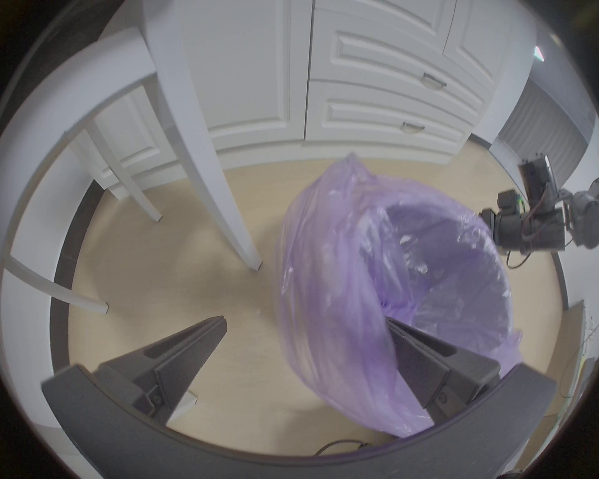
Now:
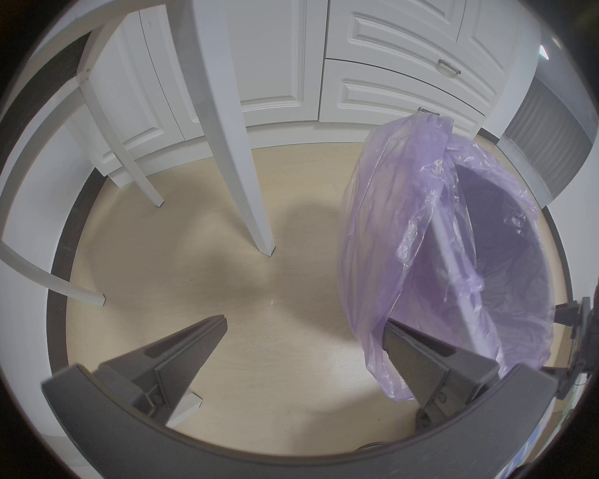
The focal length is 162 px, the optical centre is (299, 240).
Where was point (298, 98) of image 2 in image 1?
[284, 119]
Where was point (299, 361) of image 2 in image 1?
[281, 364]
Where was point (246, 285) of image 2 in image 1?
[236, 296]
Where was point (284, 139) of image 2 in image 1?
[272, 157]
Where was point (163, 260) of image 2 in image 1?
[162, 272]
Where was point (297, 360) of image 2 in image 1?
[279, 363]
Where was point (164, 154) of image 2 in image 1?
[161, 171]
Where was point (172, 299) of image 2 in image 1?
[170, 308]
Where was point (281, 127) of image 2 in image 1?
[269, 146]
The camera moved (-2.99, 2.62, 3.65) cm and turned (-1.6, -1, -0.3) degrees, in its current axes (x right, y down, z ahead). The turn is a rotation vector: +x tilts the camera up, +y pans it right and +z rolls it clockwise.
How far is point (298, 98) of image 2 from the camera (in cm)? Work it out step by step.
In image 1: (284, 119)
Lens distortion: too large to triangulate
Depth by eye ≈ 34.5 cm
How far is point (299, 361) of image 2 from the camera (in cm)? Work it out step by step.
In image 1: (281, 364)
Lens distortion: too large to triangulate
Depth by eye ≈ 23.3 cm
